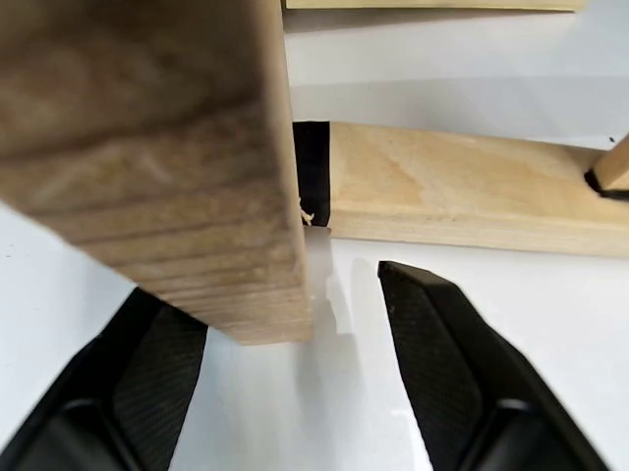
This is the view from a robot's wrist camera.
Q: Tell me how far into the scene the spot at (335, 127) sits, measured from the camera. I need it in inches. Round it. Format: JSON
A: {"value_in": 5}
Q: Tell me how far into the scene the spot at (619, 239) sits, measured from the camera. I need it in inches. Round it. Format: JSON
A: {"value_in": 5}
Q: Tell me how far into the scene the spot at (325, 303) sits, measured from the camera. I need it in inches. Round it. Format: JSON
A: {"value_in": 5}
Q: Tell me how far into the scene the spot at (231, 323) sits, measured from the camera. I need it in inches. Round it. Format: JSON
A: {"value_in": 3}
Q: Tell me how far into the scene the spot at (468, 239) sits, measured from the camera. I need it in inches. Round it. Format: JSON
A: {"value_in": 5}
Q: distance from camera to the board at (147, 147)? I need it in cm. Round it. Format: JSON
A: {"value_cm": 3}
